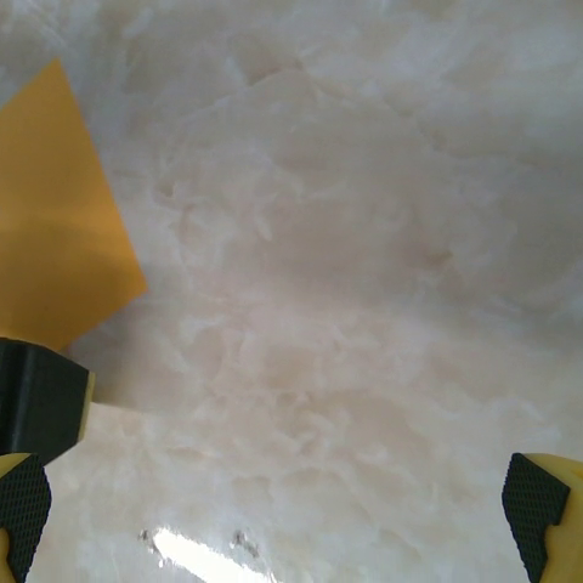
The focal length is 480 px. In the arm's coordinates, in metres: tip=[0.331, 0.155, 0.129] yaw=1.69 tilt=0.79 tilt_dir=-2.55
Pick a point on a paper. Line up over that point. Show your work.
Paper: pixel (54, 266)
Going straight down, the gripper lands at: (394, 440)
Error right in the picture ≈ -0.203 m
Error up in the picture ≈ 0.100 m
Picture right, in the arm's axes = (cos(yaw), sin(yaw)) = (cos(1.69), sin(1.69)) = (-0.119, 0.993)
Picture up, in the arm's axes = (-sin(yaw), cos(yaw)) = (-0.993, -0.119)
Move = error right · picture right + error up · picture up = -0.203 · (-0.119, 0.993) + 0.100 · (-0.993, -0.119) = (-0.075, -0.213) m
New position = tip + move = (0.331, 0.155) + (-0.075, -0.213) = (0.256, -0.058) m
Length of the move = √((-0.075)² + (-0.213)²) = 0.226 m
Lined up to begin with (within 0.02 m)? 0.226 ≥ 0.02, so no
